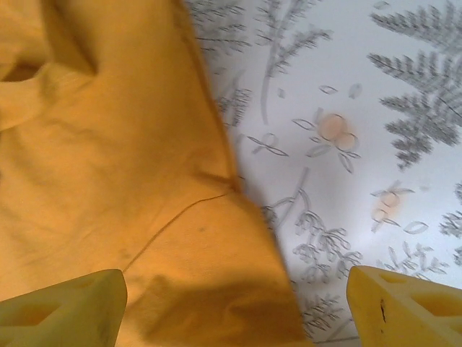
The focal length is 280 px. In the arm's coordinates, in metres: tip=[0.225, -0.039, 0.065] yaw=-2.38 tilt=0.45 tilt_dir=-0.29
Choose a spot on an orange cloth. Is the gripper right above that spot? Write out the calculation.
Orange cloth: pixel (94, 181)
Going straight down, the gripper lands at: (259, 238)
Gap right in the image ≈ -0.094 m
Gap up in the image ≈ 0.029 m
Image right, in the arm's axes = (cos(yaw), sin(yaw)) = (cos(-2.38), sin(-2.38)) = (-0.724, -0.690)
Image up, in the arm's axes = (-sin(yaw), cos(yaw)) = (0.690, -0.724)
Move = gap right · image right + gap up · image up = -0.094 · (-0.724, -0.690) + 0.029 · (0.690, -0.724) = (0.088, 0.044) m
Target = tip + move = (0.225, -0.039) + (0.088, 0.044) = (0.313, 0.005) m
Length of the move = √(0.088² + 0.044²) = 0.098 m
Lined up (within 0.02 m)? 0.098 ≥ 0.02, so no
